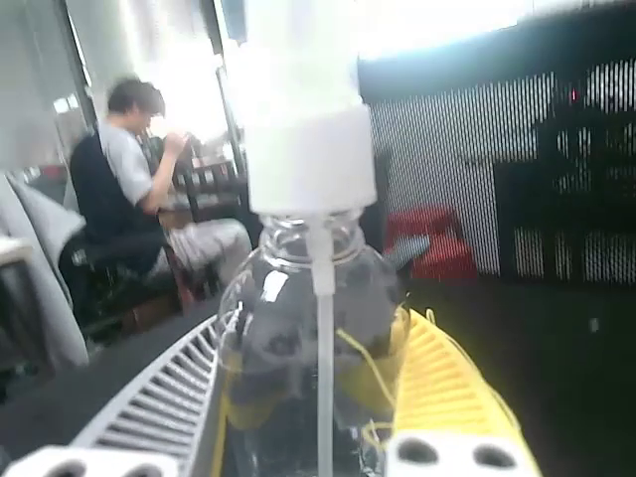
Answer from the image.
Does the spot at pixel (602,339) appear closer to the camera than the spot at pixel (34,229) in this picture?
Yep

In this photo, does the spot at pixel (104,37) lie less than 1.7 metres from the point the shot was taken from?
Nope

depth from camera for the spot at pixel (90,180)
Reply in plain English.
The camera's distance to the spot at pixel (90,180) comes out to 1.61 metres.

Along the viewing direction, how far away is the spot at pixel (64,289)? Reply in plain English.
The spot at pixel (64,289) has a depth from the camera of 1.50 metres.

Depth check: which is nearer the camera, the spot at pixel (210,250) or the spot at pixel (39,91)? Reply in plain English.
Between the spot at pixel (210,250) and the spot at pixel (39,91), the one closer to the camera is the spot at pixel (210,250).

